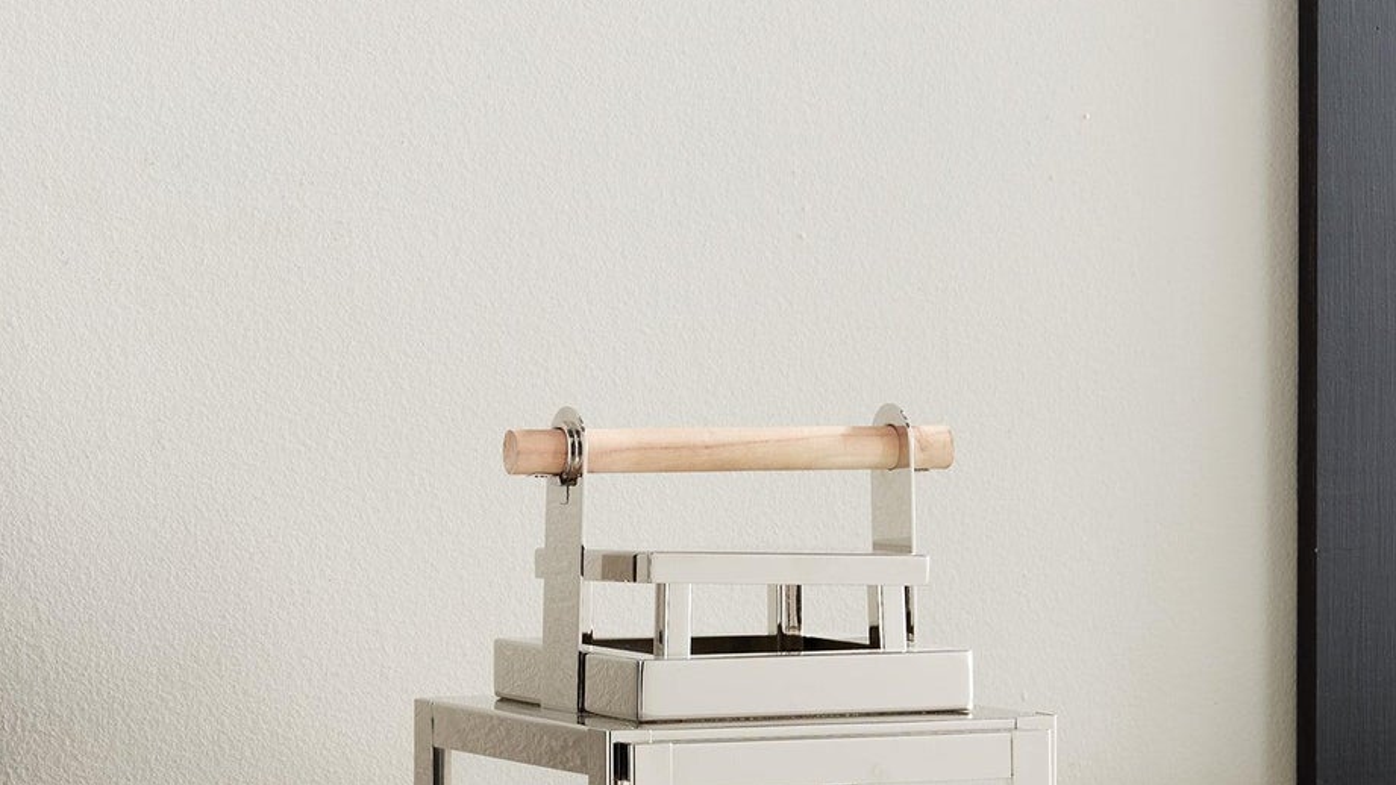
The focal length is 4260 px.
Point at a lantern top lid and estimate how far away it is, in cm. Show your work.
Position in the image: (787, 576)
Edge pixels: (541, 581), (923, 590)
Apparent span = sqrt((923 - 541)^2 + (590 - 581)^2) = 382 px
Real span ≈ 16.2 cm
Depth = focal length * real span / apparent span = 4260 * 16.2 / 382 = 180.7 cm
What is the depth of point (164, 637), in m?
2.093
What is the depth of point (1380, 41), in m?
2.272
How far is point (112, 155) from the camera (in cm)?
205.2
